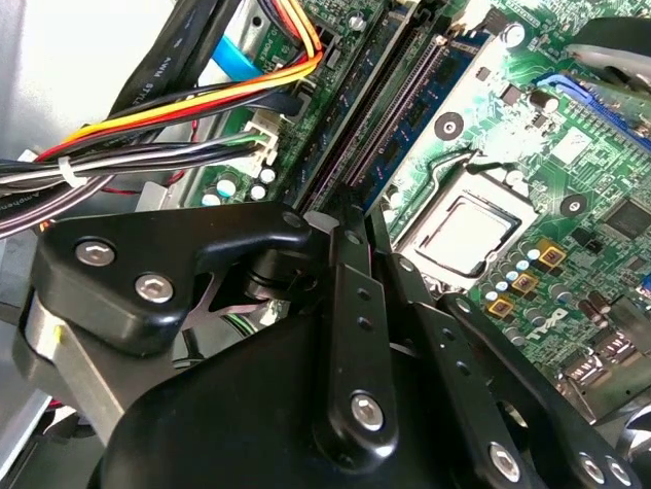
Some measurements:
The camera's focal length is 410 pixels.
Measured from the camera, point (64, 234) is 7.3 cm away.
The distance between the lens and point (459, 153) is 17.3 cm.
The z-distance from the camera to point (472, 102) is 16.1 cm.
The camera sees point (53, 402) at a depth of 15.9 cm.
distance from point (535, 165) to point (459, 153) is roughly 3.5 cm
In the comparison between point (568, 460) and point (492, 91), the closer to the camera is point (568, 460).
Point (535, 165) is at a depth of 17.6 cm.
